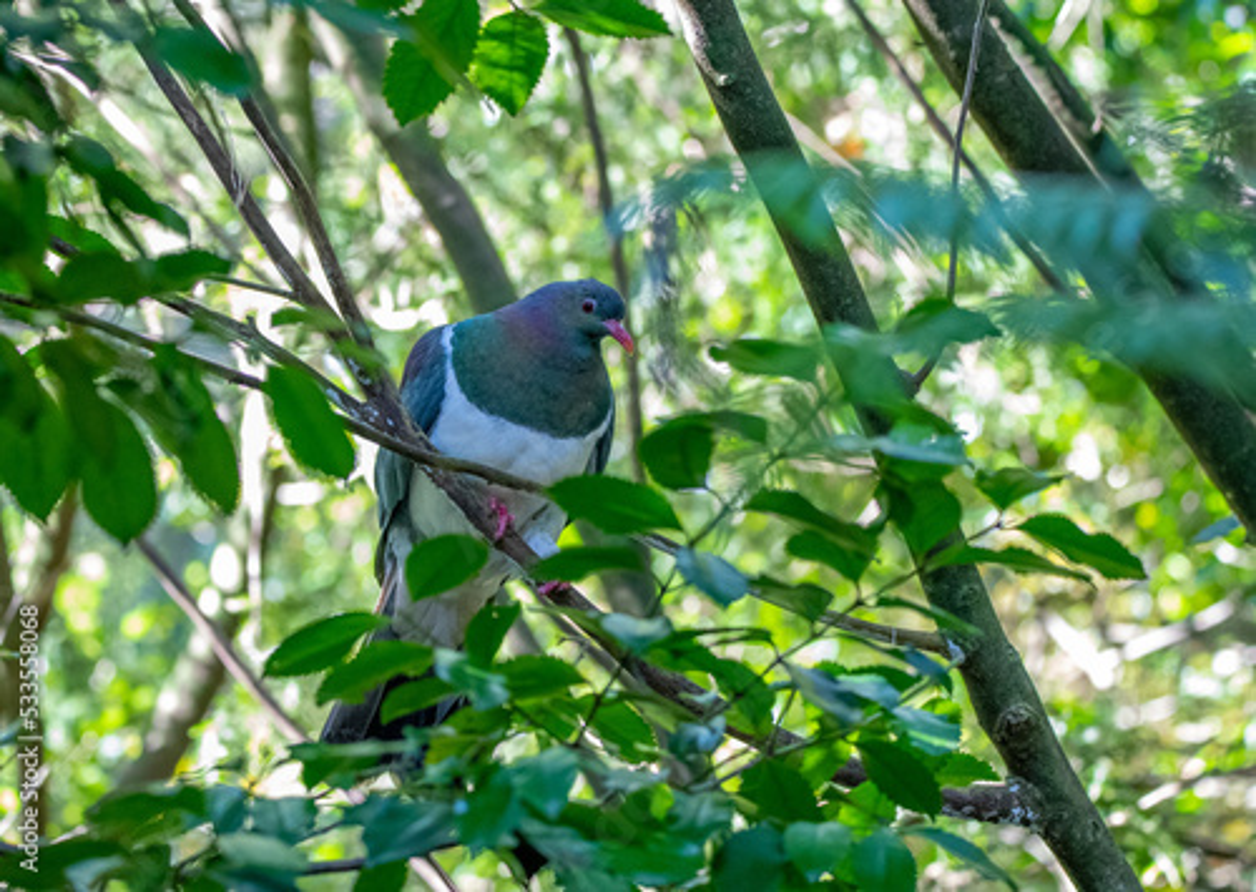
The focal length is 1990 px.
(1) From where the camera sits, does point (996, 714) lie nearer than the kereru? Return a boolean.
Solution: true
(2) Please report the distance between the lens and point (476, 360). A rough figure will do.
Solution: 162 cm
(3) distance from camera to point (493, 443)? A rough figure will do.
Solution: 161 cm
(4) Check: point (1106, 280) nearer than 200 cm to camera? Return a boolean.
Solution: true
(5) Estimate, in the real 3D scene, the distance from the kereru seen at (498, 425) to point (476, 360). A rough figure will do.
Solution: 6 cm
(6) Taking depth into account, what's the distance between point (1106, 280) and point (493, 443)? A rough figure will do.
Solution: 78 cm
